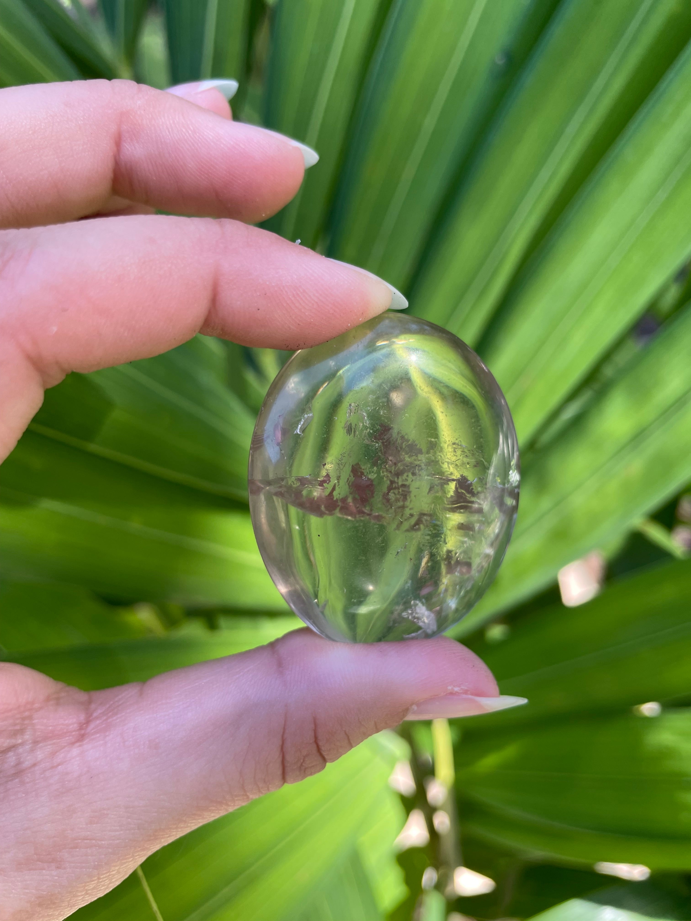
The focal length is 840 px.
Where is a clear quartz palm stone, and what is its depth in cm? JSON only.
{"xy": [384, 482], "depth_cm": 11.6}
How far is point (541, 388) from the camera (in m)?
0.156
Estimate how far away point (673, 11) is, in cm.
13.0
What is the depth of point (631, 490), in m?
0.151
